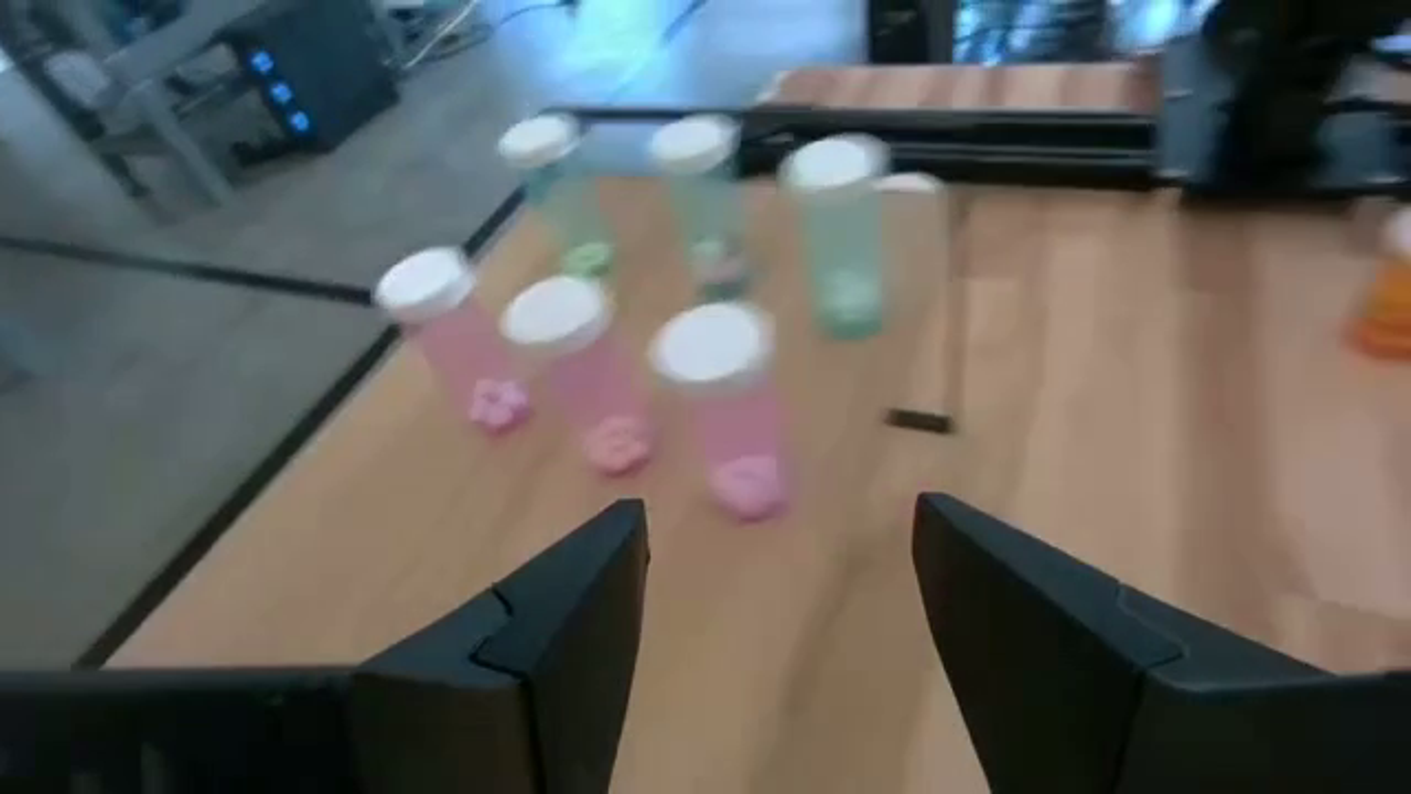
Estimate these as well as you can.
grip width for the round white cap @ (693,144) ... 0.028 meters.
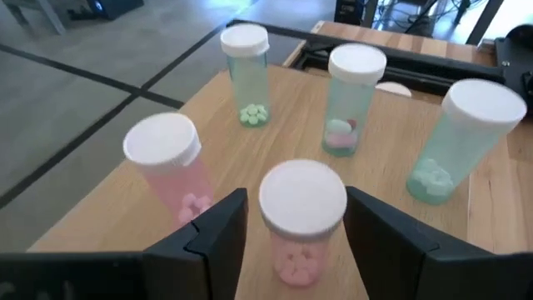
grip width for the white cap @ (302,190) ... 0.027 meters.
